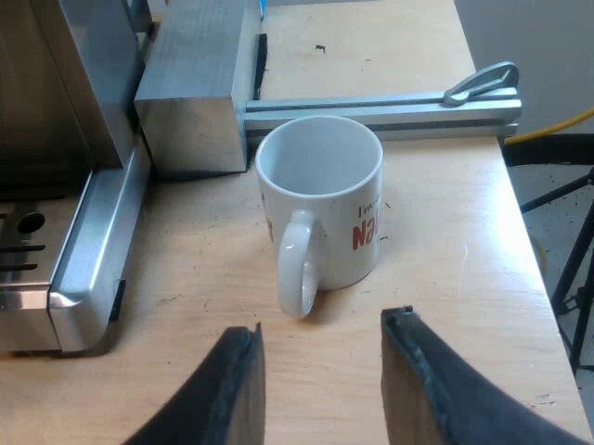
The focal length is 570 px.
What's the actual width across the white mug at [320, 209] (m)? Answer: 0.08 metres.
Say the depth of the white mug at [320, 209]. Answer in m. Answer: 0.34 metres.
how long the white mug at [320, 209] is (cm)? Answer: 12 centimetres.
